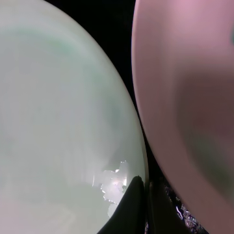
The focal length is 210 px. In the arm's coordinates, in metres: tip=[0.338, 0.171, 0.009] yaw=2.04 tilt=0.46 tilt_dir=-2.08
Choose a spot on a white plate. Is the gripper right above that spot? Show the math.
White plate: pixel (65, 123)
Where the gripper would land: (145, 188)
Offset right in the picture ≈ -0.042 m
Offset up in the picture ≈ 0.030 m
Picture right, in the arm's axes = (cos(yaw), sin(yaw)) = (cos(2.04), sin(2.04)) = (-0.452, 0.892)
Picture up, in the arm's axes = (-sin(yaw), cos(yaw)) = (-0.892, -0.452)
Move = offset right * picture right + offset up * picture up = -0.042 * (-0.452, 0.892) + 0.030 * (-0.892, -0.452) = (-0.008, -0.051) m
New position = tip + move = (0.338, 0.171) + (-0.008, -0.051) = (0.330, 0.120) m
Distance to move = sqrt((-0.008)^2 + (-0.051)^2) = 0.052 m
Lined up (within 0.02 m)? 0.052 >= 0.02, so no
